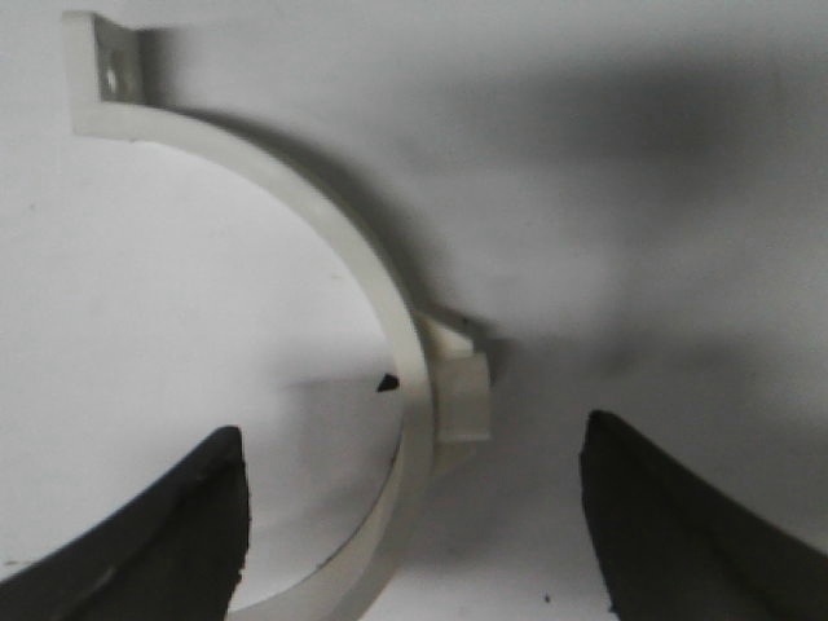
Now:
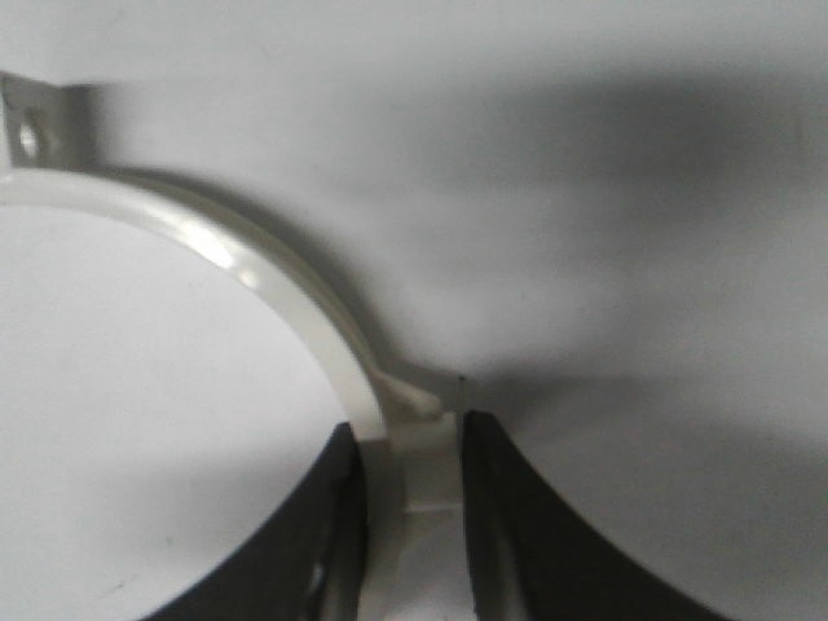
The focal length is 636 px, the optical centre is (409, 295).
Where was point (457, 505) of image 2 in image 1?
on the gripper
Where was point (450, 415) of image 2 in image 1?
moved
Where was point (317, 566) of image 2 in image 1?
on the gripper
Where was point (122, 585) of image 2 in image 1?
hidden
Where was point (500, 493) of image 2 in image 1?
on the gripper
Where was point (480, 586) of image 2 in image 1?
on the gripper
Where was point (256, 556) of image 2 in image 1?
on the gripper
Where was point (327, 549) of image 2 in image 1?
on the gripper
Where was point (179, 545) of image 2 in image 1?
hidden
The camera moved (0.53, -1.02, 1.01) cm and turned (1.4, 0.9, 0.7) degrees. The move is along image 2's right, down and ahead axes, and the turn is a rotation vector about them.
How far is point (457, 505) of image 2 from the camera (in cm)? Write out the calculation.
Match in image 1: it moves with the camera, so can't triangulate
Depth by eye ≈ 8.7 cm
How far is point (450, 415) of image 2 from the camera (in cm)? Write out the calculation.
Match in image 1: it moved, so can't triangulate
Depth by eye ≈ 10.6 cm
